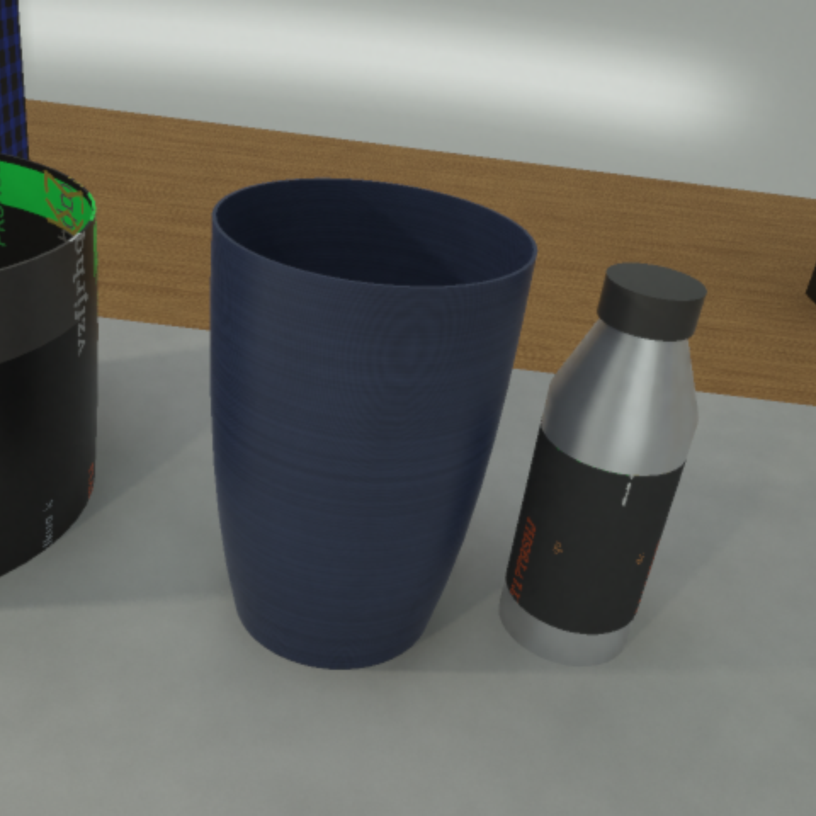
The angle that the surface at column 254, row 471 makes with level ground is 86 degrees.
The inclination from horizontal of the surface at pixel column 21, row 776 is 0 degrees.
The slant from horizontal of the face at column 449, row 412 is 89 degrees.
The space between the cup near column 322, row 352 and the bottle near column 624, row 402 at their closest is 0.015 m.
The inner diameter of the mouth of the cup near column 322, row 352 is 0.093 m.
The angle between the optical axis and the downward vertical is 61 degrees.
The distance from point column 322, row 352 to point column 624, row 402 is 0.096 m.
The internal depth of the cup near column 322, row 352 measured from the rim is 0.139 m.
